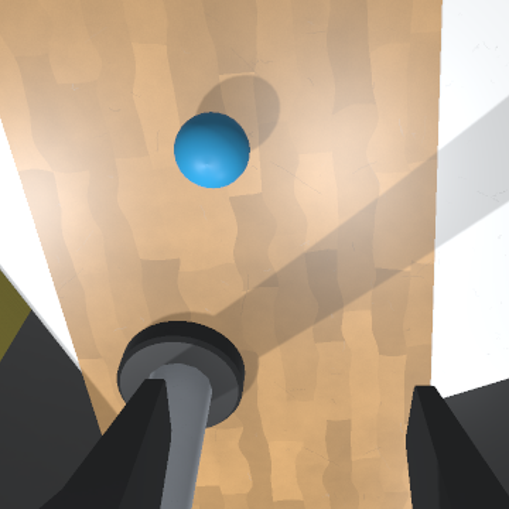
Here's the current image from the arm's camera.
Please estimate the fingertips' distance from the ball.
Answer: 256 mm from the fingertips.
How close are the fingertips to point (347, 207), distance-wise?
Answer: 307 mm, roughly.
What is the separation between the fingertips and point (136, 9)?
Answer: Roughly 301 mm.
